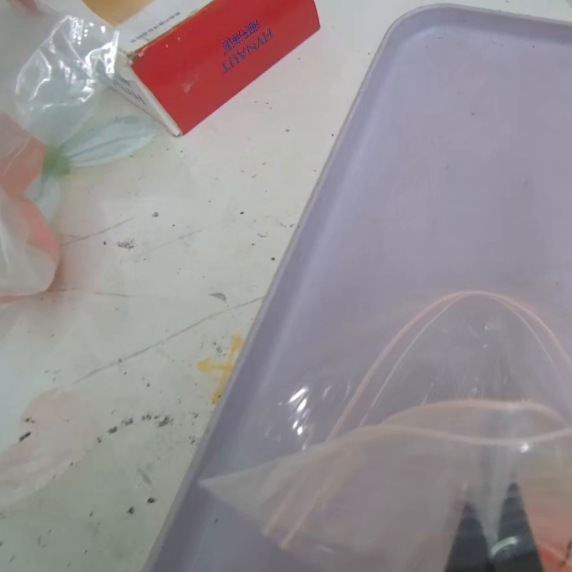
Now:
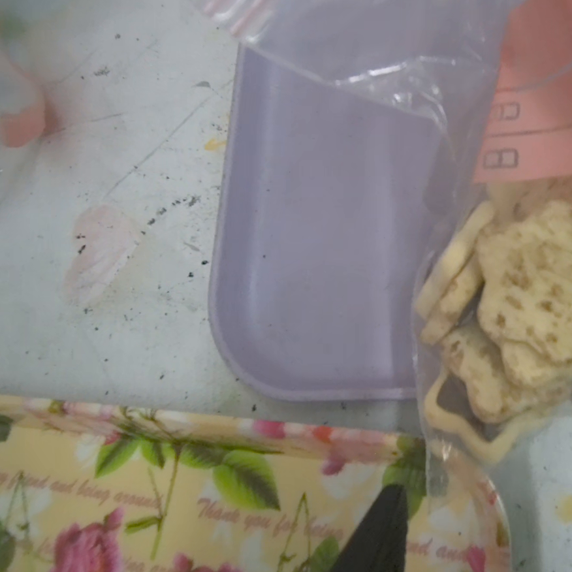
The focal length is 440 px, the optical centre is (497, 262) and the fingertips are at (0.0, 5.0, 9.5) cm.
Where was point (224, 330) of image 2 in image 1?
out of view
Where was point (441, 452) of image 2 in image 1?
out of view
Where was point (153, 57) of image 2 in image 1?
[182, 249]
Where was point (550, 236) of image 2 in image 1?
out of view
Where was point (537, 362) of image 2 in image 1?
out of view
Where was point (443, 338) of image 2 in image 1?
out of view
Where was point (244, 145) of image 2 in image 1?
[242, 387]
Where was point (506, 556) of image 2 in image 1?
out of view
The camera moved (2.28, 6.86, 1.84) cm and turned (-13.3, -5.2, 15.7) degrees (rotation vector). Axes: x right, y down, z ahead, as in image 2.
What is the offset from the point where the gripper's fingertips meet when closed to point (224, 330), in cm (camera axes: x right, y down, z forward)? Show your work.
In image 1: out of view, so can't triangulate
Depth by eye ~ 14.5 cm
Right of the camera = (x - centre x) * depth / focal length = (224 - 497) * 14.5 / 440 = -9.0 cm
Down from the camera = (y - centre y) * depth / focal length = (330 - 262) * 14.5 / 440 = 2.2 cm
From the fingertips = (right, down, depth) - fingertips = (-9.0, 2.2, 14.5) - (0.0, 5.0, 9.5) = (-9.0, -2.8, 5.0) cm
Between the fingers? no
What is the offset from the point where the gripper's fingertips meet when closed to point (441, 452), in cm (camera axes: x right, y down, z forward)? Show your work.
In image 1: out of view, so can't triangulate
Depth by eye ~ 12.1 cm
Right of the camera ~ -1.5 cm
Down from the camera ~ 4.9 cm
From the fingertips = (right, down, depth) - fingertips = (-1.5, 4.9, 12.1) - (0.0, 5.0, 9.5) = (-1.5, -0.1, 2.6) cm
Between the fingers? no
